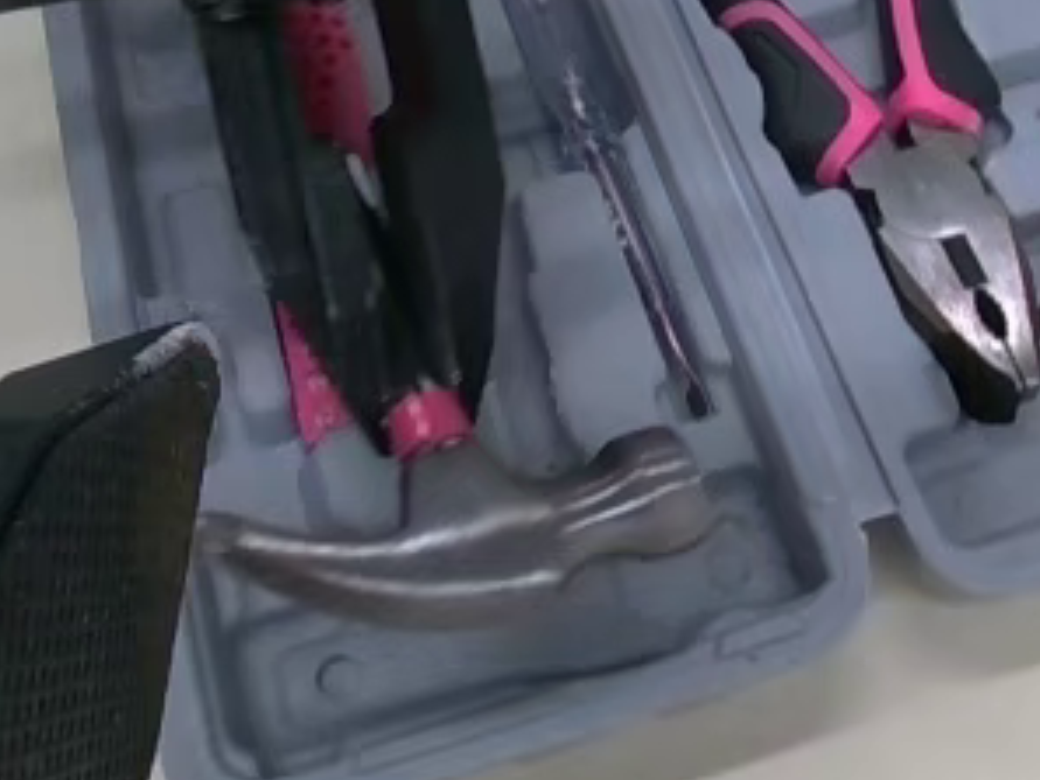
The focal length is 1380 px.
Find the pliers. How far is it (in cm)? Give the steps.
Position in the image: (908, 152)
Edge pixels: (779, 151), (975, 49)
Apparent span = sqrt((975 - 779)**2 + (151 - 49)**2) = 221 px
Physical span ~ 4.6 cm
Depth = focal length * physical span / apparent span = 1380 * 4.6 / 221 = 28.7 cm
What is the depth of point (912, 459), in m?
0.247
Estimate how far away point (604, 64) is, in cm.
28.3
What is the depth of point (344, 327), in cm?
20.9
